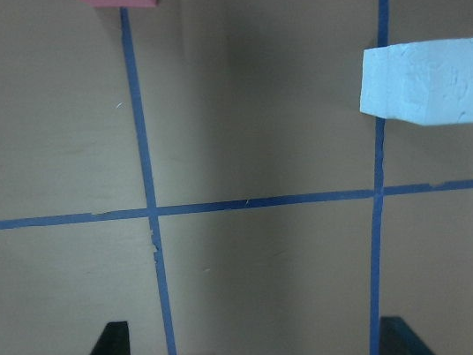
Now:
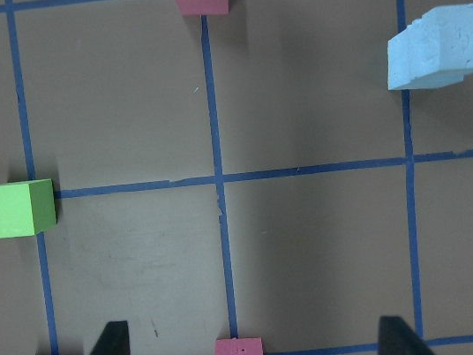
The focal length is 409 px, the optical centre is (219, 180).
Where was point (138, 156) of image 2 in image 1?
[51, 185]
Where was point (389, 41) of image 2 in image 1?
[365, 52]
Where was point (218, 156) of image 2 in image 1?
[150, 186]
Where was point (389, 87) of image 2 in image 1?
[361, 109]
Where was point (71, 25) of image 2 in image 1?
out of view
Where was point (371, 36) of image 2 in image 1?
[345, 40]
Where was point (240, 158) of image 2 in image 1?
[177, 188]
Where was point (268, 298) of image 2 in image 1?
[211, 336]
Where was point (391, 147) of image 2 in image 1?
[358, 177]
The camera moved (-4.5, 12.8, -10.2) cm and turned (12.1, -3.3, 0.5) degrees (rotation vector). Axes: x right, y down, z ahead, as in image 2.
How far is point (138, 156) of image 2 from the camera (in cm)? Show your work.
Same point in image 1: (51, 185)
Lens distortion: small
Without the rotation = (51, 185) rotated by (-12.1, 3.3, -0.5) degrees = (75, 273)
Disparity in y = 273 - 156 = 117 px
Pixels from centre = 273 - 180 = 93 px
Depth = (focal length × move down - pixels from centre × move ahead) / disparity = (409 × 12.8 - 93 × (-10.2)) / 117 = (5235.2 - (-948.6)) / 117 = 6183.8 / 117 = 52.9 cm
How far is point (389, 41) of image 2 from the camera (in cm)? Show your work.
Same point in image 1: (365, 52)
Lens distortion: small
Without the rotation = (365, 52) rotated by (-12.1, 3.3, -0.5) degrees = (385, 139)
Disparity in y = 139 - 41 = 98 px
Pixels from centre = 139 - 180 = -41 px
Depth = (focal length × move down - pixels from centre × move ahead) / disparity = (409 × 12.8 - (-41) × (-10.2)) / 98 = (5235.2 - 418.2) / 98 = 4817 / 98 = 49.2 cm
